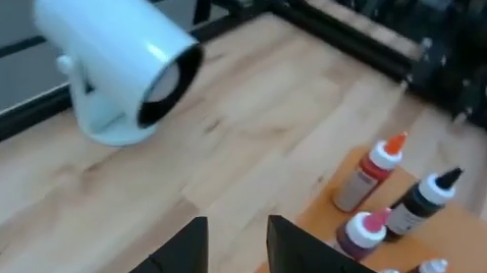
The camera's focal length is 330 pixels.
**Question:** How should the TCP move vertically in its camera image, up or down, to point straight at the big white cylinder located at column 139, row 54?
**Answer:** up

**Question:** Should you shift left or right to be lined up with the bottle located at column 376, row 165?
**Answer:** right

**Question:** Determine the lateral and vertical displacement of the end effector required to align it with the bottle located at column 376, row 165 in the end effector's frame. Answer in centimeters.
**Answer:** right 16.1, down 5.1

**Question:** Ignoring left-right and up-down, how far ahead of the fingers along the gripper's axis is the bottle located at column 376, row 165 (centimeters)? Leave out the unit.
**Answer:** 22.7

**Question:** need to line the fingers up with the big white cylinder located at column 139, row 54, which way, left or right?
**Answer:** left

